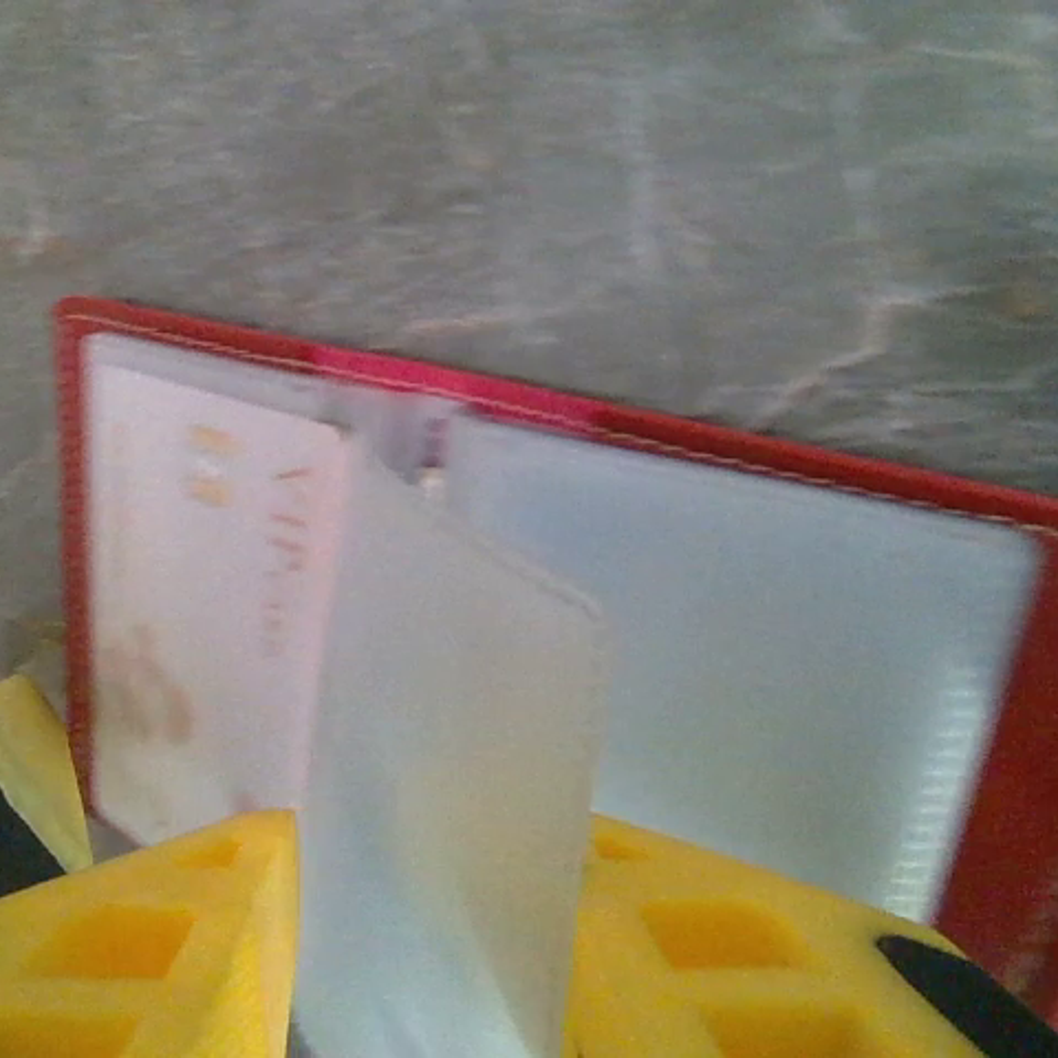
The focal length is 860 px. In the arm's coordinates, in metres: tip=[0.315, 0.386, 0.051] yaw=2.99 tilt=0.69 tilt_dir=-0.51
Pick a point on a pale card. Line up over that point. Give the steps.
Pale card: at (457, 728)
Where the gripper would land: (445, 821)
Gap right in the image ≈ 0.000 m
Gap up in the image ≈ 0.011 m
Image right, in the arm's axes = (cos(yaw), sin(yaw)) = (cos(2.99), sin(2.99)) = (-0.989, 0.151)
Image up, in the arm's axes = (-sin(yaw), cos(yaw)) = (-0.151, -0.989)
Move = gap right × image right + gap up × image up = 0.000 × (-0.989, 0.151) + 0.011 × (-0.151, -0.989) = (-0.002, -0.011) m
Goal = tip + move = (0.315, 0.386) + (-0.002, -0.011) = (0.313, 0.375) m
Length of the move = √((-0.002)² + (-0.011)²) = 0.011 m
Already lined up (within 0.02 m)? 0.011 < 0.02, so yes
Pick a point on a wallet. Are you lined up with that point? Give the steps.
Wallet: at (1032, 750)
Where the gripper would land: (445, 821)
Gap right in the image ≈ 0.052 m
Gap up in the image ≈ 0.016 m
Image right, in the arm's axes = (cos(yaw), sin(yaw)) = (cos(2.99), sin(2.99)) = (-0.989, 0.151)
Image up, in the arm's axes = (-sin(yaw), cos(yaw)) = (-0.151, -0.989)
Move = gap right × image right + gap up × image up = 0.052 × (-0.989, 0.151) + 0.016 × (-0.151, -0.989) = (-0.054, -0.008) m
Goal = tip + move = (0.315, 0.386) + (-0.054, -0.008) = (0.261, 0.378) m
Length of the move = √((-0.054)² + (-0.008)²) = 0.055 m
Lined up (within 0.02 m)? 0.055 ≥ 0.02, so no
